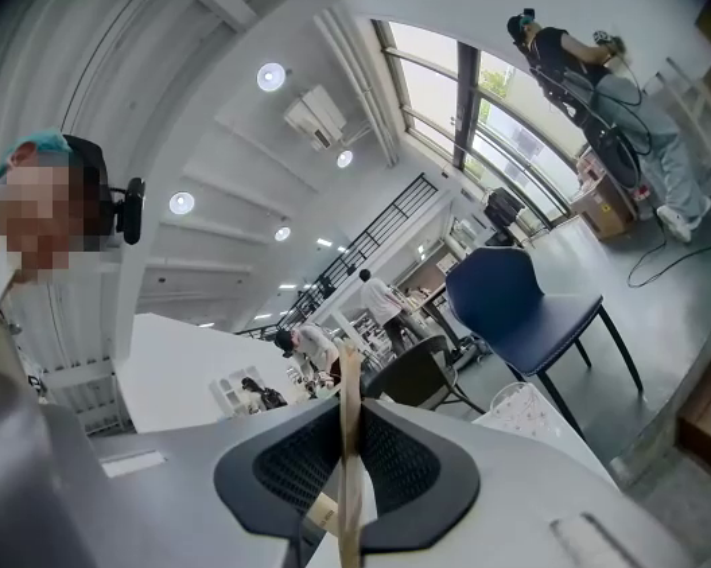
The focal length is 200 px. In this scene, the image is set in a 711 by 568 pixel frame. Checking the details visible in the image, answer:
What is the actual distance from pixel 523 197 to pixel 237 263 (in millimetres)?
8151

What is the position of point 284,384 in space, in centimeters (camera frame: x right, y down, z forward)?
(-167.2, 234.2, 429.6)

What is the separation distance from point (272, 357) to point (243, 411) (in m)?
1.944

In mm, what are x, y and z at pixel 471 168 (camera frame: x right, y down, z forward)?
(2749, -2782, 4167)

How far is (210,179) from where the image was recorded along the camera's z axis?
4.136 m

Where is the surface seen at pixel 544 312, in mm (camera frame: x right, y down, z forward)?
(775, 104, 650)

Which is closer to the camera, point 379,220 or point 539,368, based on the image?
point 539,368

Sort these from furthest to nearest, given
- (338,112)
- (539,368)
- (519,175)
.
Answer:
(338,112) > (519,175) > (539,368)

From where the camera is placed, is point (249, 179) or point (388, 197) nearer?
point (249, 179)

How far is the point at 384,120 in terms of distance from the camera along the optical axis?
461.2 cm

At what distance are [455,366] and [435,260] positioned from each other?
608.6 centimetres

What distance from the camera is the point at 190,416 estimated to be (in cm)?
222.4

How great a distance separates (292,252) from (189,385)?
17.288 feet

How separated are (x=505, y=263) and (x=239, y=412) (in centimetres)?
409.4

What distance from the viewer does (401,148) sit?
18.631 ft

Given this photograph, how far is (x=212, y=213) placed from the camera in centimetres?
478.8

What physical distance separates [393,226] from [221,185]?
5.061m

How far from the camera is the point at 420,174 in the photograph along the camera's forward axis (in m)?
6.076

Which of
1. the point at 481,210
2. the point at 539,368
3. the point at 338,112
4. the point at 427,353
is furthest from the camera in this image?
the point at 481,210

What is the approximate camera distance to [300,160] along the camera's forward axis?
5293 mm

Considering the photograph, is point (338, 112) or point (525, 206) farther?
point (338, 112)

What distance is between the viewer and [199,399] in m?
2.591

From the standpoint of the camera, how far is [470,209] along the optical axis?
517.6cm
